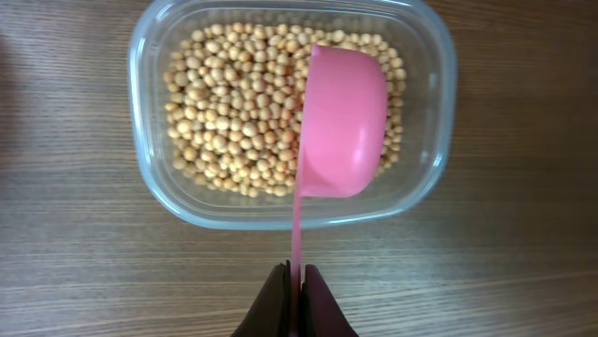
**From the wrist cam's point of view, where is the bowl located at (x=405, y=21) relative to the gripper's aim, horizontally and vertically, in inches?**
2 right and 3 up

**How much should the hand move up or down, in its own frame, to line up with the small pink plastic scoop located at (x=346, y=94), in inches?**
2 up

**Is the small pink plastic scoop located at (x=346, y=94) leftward or rightward of the gripper?**
right

**How much more must the gripper move forward for its fingers to be level with the small pink plastic scoop located at (x=346, y=94), in inches? Number only.**
2

**How far forward is the bowl located at (x=405, y=21), measured from the fingertips along where the gripper points, in inches? Number only.**
4

